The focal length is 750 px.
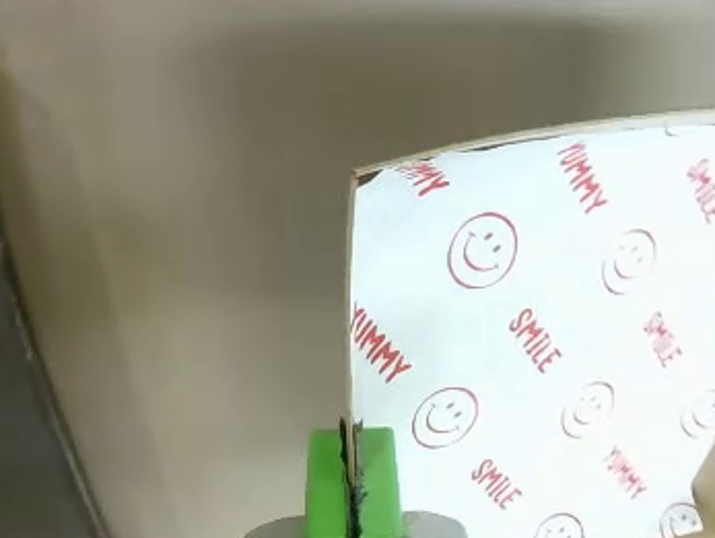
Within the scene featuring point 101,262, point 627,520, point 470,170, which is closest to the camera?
point 470,170

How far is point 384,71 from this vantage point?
21.3cm

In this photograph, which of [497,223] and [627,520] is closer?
[497,223]

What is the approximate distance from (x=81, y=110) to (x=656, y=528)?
21.1 cm

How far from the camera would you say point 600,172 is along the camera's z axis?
0.511ft

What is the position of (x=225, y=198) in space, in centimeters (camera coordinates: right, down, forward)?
(-4.0, -2.1, 22.4)

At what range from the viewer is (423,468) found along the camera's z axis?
0.167 m

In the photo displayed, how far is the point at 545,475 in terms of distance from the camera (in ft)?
0.587

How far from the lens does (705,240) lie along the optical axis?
0.560ft

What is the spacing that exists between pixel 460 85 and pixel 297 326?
9.4cm

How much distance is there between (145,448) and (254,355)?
57mm

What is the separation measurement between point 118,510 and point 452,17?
21.5cm

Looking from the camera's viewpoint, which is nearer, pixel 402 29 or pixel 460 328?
pixel 460 328

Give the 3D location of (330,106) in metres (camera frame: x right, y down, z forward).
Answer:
(-0.008, -0.048, 0.216)

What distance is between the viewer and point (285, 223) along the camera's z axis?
0.755 feet

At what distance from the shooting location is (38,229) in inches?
8.67

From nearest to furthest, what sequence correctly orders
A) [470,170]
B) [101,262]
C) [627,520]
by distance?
[470,170] → [627,520] → [101,262]

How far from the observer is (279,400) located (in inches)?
10.14

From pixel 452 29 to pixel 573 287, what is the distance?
3.57 inches

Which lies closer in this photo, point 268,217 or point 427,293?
point 427,293

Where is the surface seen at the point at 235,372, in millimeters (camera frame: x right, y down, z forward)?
(-41, 35, 250)

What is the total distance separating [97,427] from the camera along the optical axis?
0.254 meters
